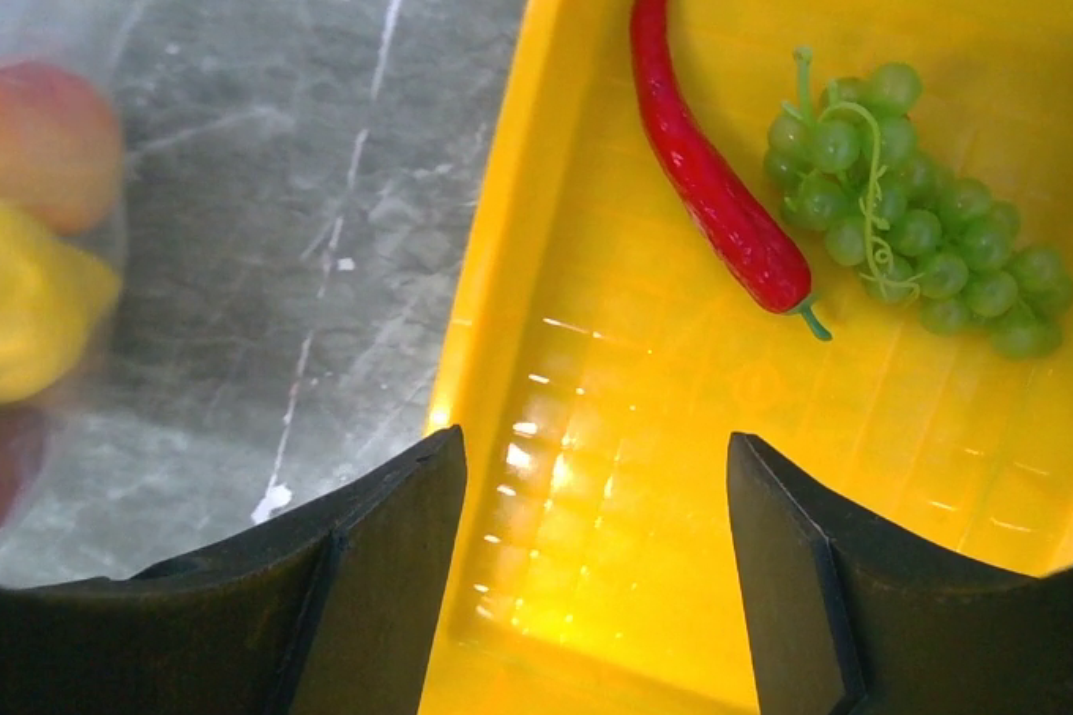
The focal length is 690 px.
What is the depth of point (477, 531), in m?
0.332
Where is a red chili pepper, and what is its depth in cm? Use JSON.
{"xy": [761, 256], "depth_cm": 26.8}
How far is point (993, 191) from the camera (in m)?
0.282
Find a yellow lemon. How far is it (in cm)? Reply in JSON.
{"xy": [27, 288], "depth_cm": 22.5}
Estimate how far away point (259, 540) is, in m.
0.087
